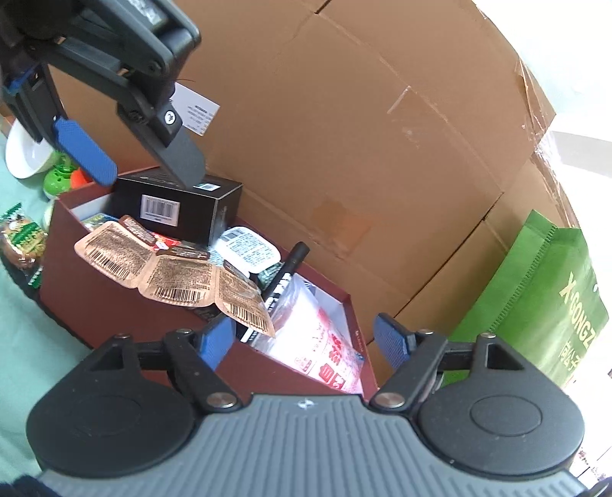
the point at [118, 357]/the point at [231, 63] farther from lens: The point at [231, 63].
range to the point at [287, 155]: 30.1 cm.
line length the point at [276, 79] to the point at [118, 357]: 29.0 cm.
